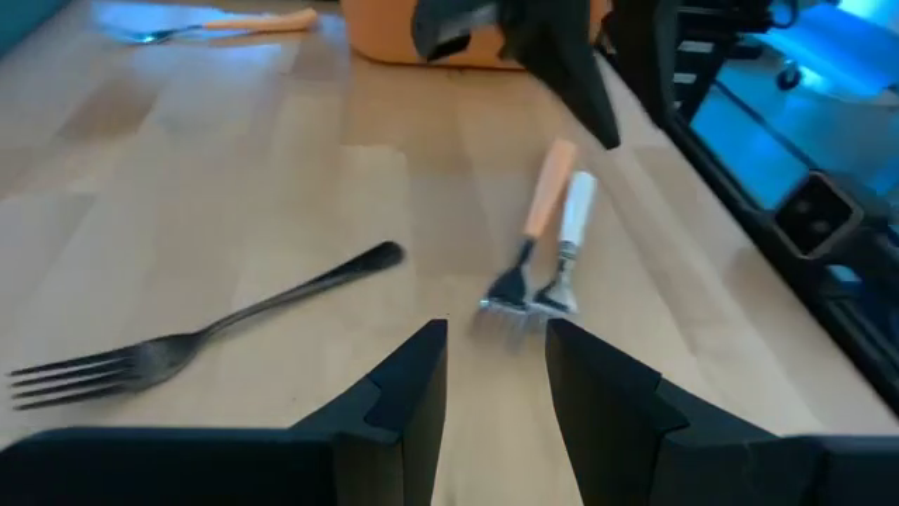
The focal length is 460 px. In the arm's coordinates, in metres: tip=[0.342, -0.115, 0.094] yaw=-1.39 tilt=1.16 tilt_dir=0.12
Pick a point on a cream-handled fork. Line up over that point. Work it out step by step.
Cream-handled fork: pixel (568, 241)
Spot straight below the gripper: (446, 490)
Gap right in the picture ≈ 0.072 m
Gap up in the picture ≈ 0.145 m
Picture right, in the arm's axes = (cos(yaw), sin(yaw)) = (cos(-1.39), sin(-1.39)) = (0.180, -0.984)
Picture up, in the arm's axes = (-sin(yaw), cos(yaw)) = (0.984, 0.180)
Move = gap right * picture right + gap up * picture up = 0.072 * (0.180, -0.984) + 0.145 * (0.984, 0.180) = (0.156, -0.045) m
Target = tip + move = (0.342, -0.115) + (0.156, -0.045) = (0.498, -0.160) m
Length of the move = sqrt(0.156^2 + (-0.045)^2) = 0.162 m
Lined up before the move (within 0.02 m)? 0.162 >= 0.02, so no
